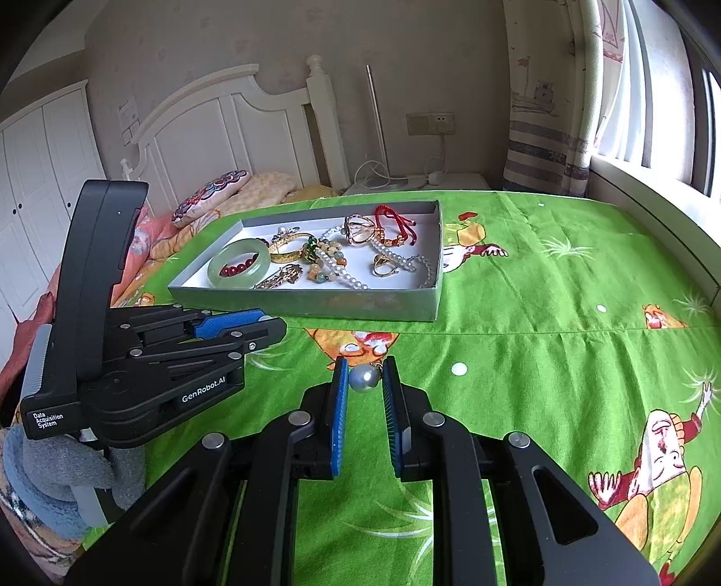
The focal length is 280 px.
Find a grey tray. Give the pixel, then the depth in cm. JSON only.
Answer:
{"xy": [316, 307], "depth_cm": 21.7}

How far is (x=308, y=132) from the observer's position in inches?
37.42

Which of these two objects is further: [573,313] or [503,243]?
[503,243]

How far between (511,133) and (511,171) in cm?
11.9

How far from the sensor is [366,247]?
301 millimetres

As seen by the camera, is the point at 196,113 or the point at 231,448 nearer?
the point at 231,448

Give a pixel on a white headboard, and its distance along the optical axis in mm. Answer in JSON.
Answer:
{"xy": [225, 126], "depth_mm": 972}

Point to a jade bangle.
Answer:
[239,269]

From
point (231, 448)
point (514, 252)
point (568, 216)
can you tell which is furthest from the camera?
point (568, 216)

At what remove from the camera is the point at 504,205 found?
0.339 m

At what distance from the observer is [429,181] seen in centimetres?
86.4

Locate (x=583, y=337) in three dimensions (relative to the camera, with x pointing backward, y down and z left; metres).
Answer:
(-0.154, 0.029, -0.161)

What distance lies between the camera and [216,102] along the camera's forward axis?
34.94 inches

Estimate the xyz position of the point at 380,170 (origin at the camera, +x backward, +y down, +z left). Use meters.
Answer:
(-0.962, -0.480, -0.066)

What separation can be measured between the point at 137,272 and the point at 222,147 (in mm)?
688

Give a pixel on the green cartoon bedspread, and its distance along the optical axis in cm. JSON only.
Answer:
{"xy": [541, 338], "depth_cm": 16.4}

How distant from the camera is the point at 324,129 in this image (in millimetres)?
917

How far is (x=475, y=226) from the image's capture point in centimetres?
30.5

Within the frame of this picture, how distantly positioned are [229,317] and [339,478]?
130 mm

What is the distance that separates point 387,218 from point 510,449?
0.304 metres

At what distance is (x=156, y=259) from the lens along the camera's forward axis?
3.019 feet
